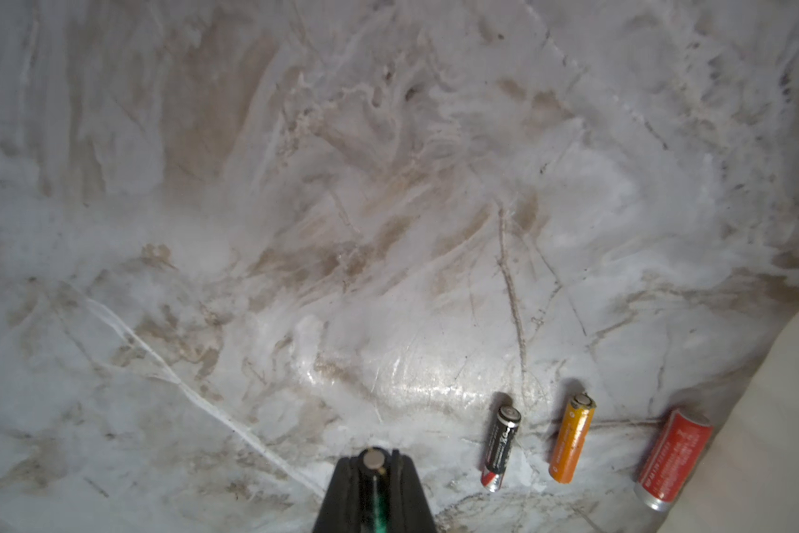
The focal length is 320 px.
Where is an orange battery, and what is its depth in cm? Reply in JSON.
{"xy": [571, 438], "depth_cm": 14.6}
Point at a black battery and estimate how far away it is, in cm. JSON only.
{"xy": [499, 447], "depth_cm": 15.0}
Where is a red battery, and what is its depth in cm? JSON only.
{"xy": [672, 460], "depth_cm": 14.5}
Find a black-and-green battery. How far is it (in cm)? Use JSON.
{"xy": [376, 508], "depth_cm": 8.1}
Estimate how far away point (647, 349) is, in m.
0.138
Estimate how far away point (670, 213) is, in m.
0.119
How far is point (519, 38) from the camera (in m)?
0.103
